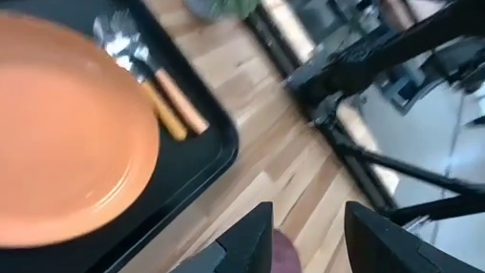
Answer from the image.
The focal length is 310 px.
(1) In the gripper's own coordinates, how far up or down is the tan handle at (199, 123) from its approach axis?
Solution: It's 50 millimetres down.
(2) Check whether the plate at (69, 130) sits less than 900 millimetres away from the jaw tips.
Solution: Yep.
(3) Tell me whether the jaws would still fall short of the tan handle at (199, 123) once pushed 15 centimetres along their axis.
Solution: Yep.
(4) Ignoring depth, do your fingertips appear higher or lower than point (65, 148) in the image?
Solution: The fingertips are lower in the image.
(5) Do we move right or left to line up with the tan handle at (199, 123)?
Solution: For the tan handle at (199, 123), it's left.
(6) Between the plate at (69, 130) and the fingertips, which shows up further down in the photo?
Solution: The fingertips are further down in the photo.
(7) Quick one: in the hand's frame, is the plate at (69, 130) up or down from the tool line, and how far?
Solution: The gripper should go 32 millimetres down.
